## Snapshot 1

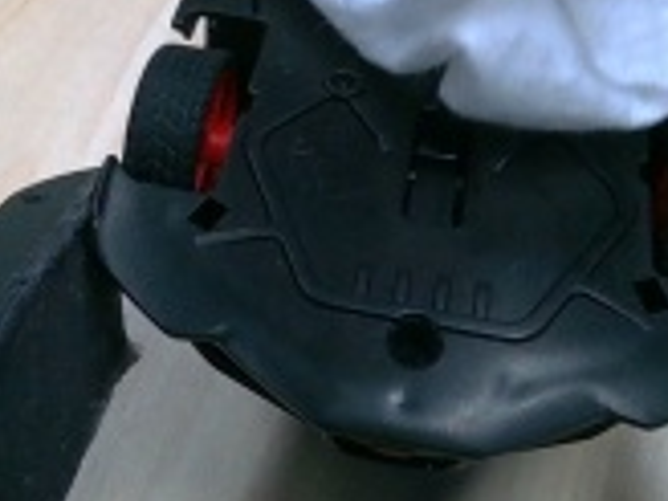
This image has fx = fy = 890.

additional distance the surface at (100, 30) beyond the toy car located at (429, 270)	93 millimeters
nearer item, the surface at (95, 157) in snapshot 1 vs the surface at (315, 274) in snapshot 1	the surface at (315, 274) in snapshot 1
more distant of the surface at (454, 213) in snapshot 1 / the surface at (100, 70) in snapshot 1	the surface at (100, 70) in snapshot 1
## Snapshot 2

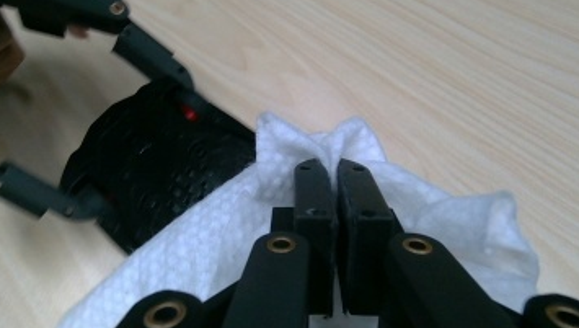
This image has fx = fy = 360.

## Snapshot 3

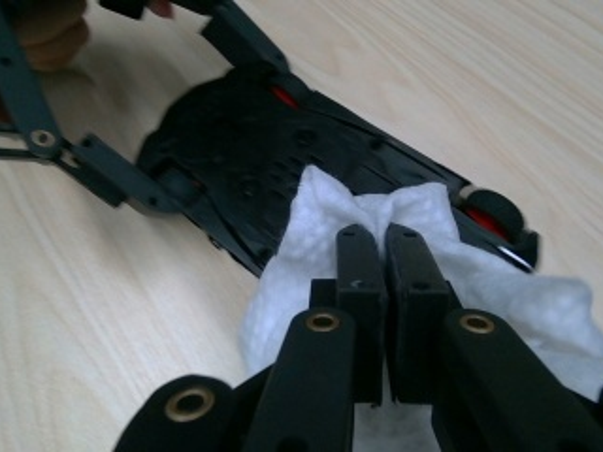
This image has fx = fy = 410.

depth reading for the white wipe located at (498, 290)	81 millimeters
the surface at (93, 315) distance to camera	156 millimeters
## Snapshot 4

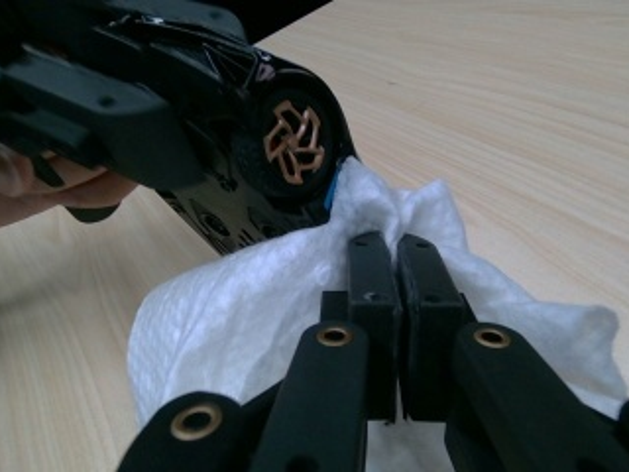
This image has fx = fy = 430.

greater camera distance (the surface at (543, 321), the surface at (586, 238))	the surface at (586, 238)
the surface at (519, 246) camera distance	201 millimeters
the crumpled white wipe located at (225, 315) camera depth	101 millimeters
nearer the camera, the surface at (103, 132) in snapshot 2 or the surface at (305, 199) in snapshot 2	the surface at (305, 199) in snapshot 2
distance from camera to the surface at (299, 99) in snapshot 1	83 millimeters
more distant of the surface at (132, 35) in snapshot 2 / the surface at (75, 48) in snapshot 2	the surface at (75, 48) in snapshot 2
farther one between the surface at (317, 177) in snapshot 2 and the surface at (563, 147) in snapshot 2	the surface at (563, 147) in snapshot 2
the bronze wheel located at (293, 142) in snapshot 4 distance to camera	121 millimeters
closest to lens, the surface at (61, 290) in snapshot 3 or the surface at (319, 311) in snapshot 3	the surface at (319, 311) in snapshot 3
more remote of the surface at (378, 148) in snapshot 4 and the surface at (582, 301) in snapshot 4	the surface at (378, 148) in snapshot 4
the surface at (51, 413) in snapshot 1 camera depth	78 millimeters
